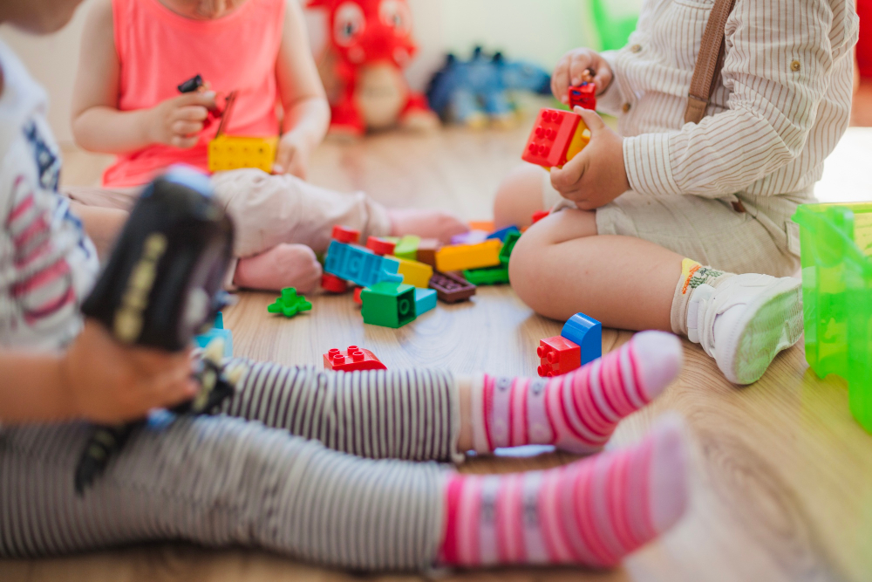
[request] What does the pink and white striped sock at [568, 508] measure across, in inches? Digits only.
[reply] 2.5
[request] Tell me how far it is between the pile of lego bricks at [414, 270] and the pink and white striped sock at [568, 508]. (Unit: inches) Digits only.
[reply] 19.2
